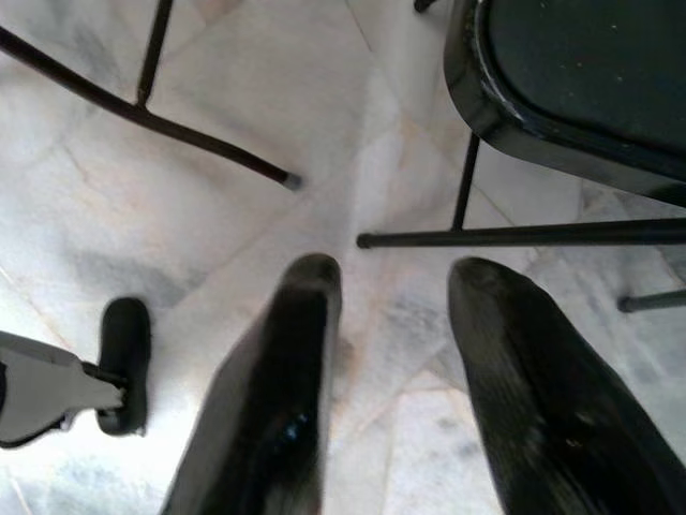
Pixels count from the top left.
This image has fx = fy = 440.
(1) What's the depth of the pale tiled floor @ [214, 204] in this frame?
Solution: 0.677 m.
(2) What is the depth value of point [575, 294]?
Solution: 0.710 m.
(3) What's the z-distance of point [419, 174] from the camera?
Solution: 0.706 m.
(4) In this image, which is closer: point [653, 172] or point [135, 296]?
Solution: Point [653, 172].
(5) Give the 3D distance separating point [653, 172] and the pale tiled floor @ [214, 204].
Solution: 0.564 m.
(6) depth from camera for point [183, 57]
Solution: 0.707 m.
(7) Does the gap between the lens and point [192, 302] exceed 2 m? Answer yes or no.
Solution: No.
